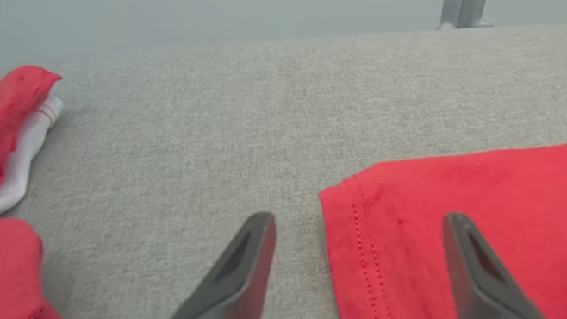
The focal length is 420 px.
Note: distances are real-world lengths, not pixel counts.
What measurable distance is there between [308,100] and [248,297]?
0.616ft

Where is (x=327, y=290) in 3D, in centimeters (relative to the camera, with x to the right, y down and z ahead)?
(1.6, 5.0, 15.5)

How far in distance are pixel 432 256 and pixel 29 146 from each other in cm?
20.5

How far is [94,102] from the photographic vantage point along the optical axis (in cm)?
28.1

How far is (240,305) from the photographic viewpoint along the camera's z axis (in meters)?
0.081

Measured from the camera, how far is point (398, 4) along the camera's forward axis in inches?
24.92

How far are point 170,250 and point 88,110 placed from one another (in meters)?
0.134

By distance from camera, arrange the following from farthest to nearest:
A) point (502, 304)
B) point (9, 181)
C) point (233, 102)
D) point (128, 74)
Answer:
1. point (128, 74)
2. point (233, 102)
3. point (9, 181)
4. point (502, 304)

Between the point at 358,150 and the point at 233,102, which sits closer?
the point at 358,150

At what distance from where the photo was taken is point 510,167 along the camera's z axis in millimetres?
173

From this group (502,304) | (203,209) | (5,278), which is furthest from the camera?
(203,209)

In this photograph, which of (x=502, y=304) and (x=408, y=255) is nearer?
(x=502, y=304)

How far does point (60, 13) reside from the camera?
1.979 ft

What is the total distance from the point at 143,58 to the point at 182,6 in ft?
1.007

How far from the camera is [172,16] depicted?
61.9cm

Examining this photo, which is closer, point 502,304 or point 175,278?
point 502,304

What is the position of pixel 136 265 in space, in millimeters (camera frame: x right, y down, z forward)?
(-58, 43, 175)

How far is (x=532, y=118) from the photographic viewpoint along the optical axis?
0.224 m

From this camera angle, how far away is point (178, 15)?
0.618 meters

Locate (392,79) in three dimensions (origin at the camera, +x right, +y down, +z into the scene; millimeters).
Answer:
(71, -51, 271)

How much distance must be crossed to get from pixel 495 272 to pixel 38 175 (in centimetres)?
22.2

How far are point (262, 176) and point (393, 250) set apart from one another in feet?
0.266

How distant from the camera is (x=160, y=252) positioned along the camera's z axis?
17.9 centimetres
